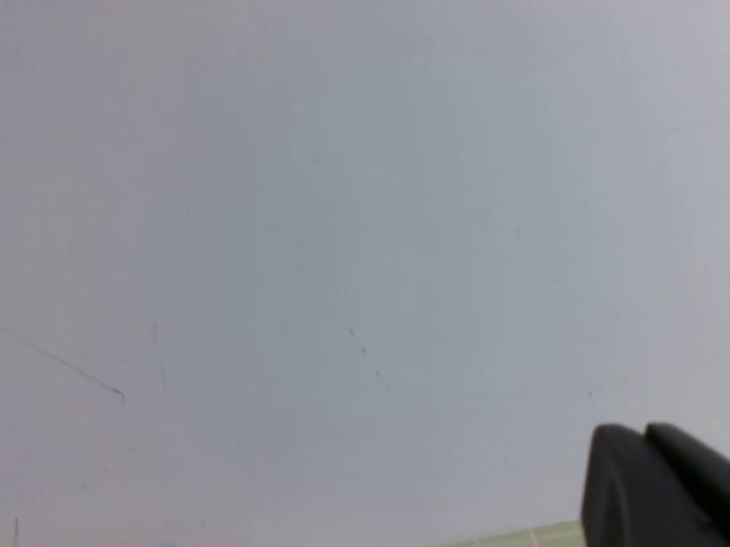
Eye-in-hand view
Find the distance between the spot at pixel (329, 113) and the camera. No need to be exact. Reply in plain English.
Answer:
The z-distance from the camera to the spot at pixel (329, 113) is 0.53m.
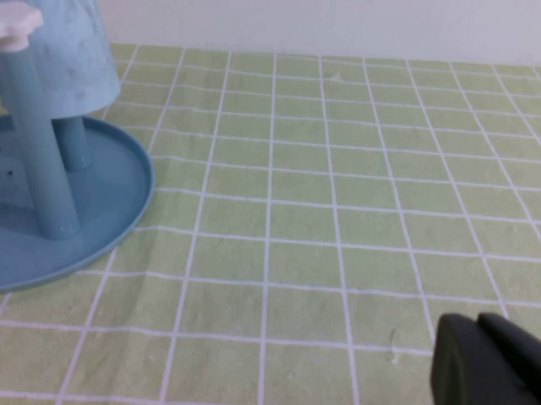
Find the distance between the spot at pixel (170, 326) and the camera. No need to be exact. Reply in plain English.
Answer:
The z-distance from the camera to the spot at pixel (170, 326) is 0.29m.
